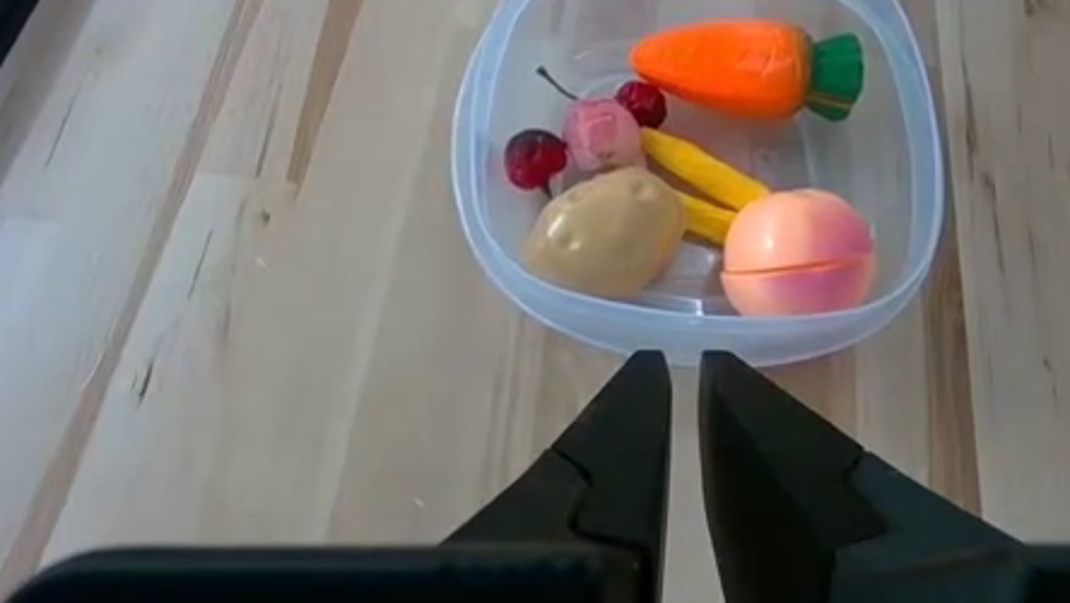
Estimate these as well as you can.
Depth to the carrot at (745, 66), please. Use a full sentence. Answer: The carrot at (745, 66) lies at roughly 0.303 m from the camera.
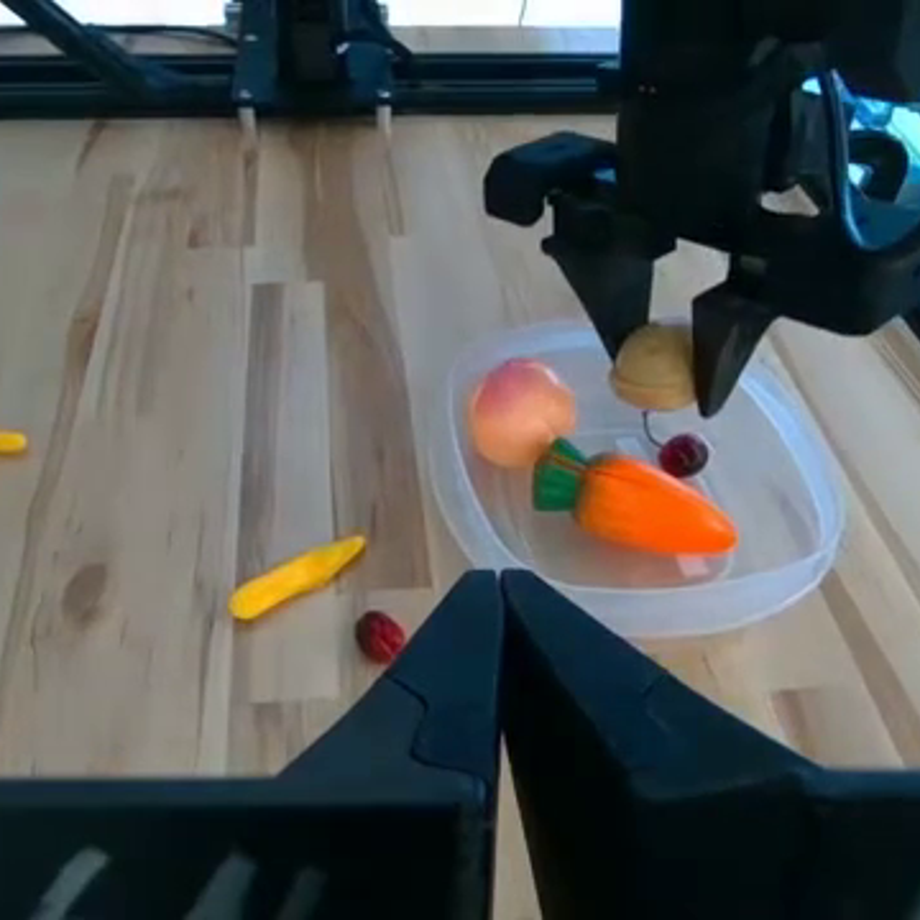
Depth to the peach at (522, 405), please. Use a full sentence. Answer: The peach at (522, 405) lies at roughly 0.401 m from the camera.
